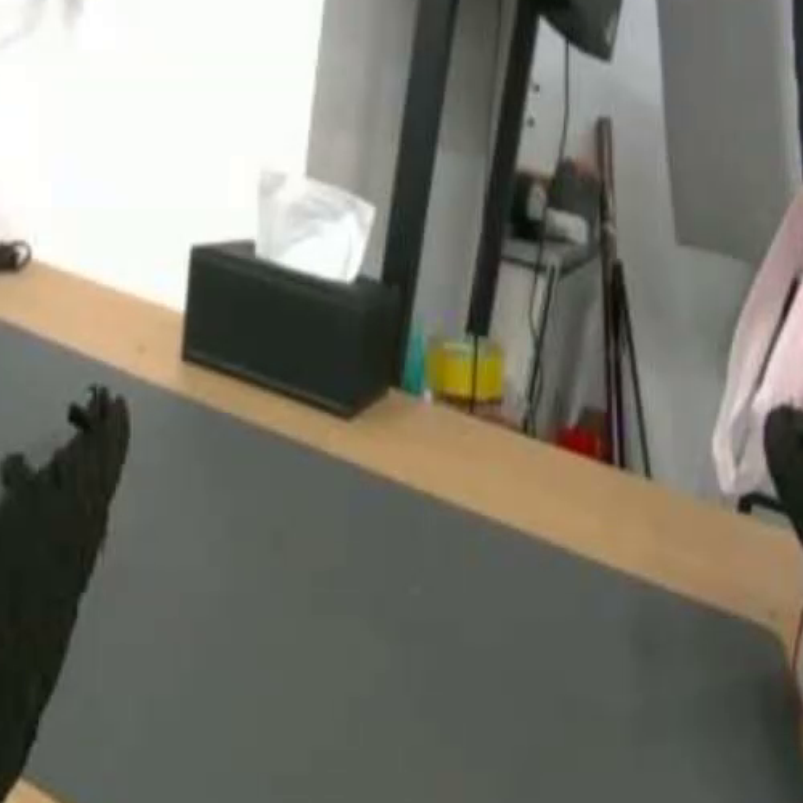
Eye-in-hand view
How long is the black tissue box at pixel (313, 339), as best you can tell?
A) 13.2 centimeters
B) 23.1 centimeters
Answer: B) 23.1 centimeters
